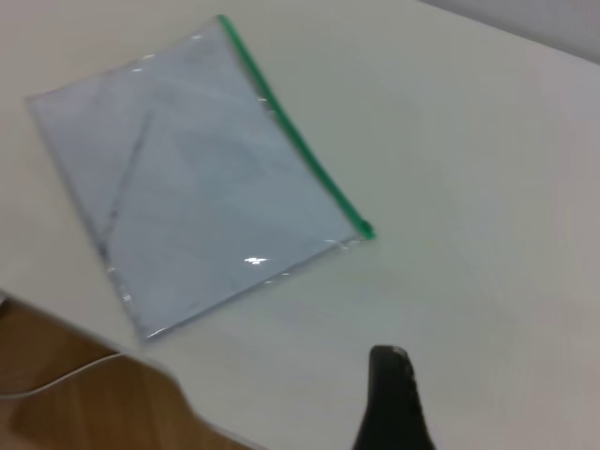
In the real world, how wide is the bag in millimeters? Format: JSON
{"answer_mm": 233}

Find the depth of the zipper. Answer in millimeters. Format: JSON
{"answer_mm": 601}

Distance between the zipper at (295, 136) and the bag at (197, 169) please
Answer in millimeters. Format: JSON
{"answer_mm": 110}

